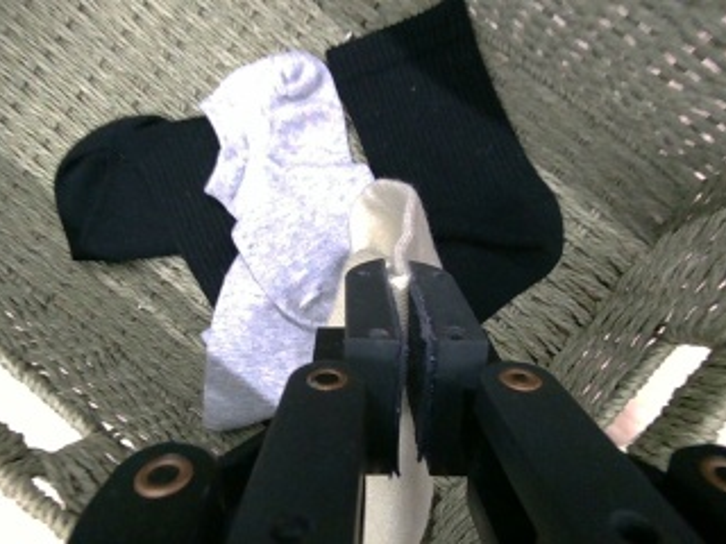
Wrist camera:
est. distance the surface at column 677, row 318 to the grey sock at column 284, row 193	6.7in
the surface at column 94, row 298 z-depth	10.2in
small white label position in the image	no small white label in this image
